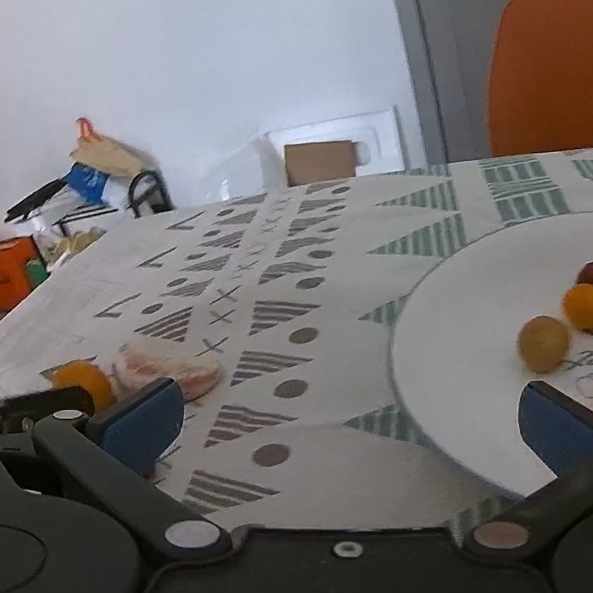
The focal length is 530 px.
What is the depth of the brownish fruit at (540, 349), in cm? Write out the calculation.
Real span ≈ 2.7 cm
Opposite edges: (531, 371), (554, 317)
Span in pixels = √((554 − 531)² + (371 − 317)²) = 59 px
Distance from the camera = focal length × real span / span in pixels = 530 × 2.7 / 59 = 24.3 cm
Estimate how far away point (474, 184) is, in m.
0.454
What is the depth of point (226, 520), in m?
0.203
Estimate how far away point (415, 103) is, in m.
1.637
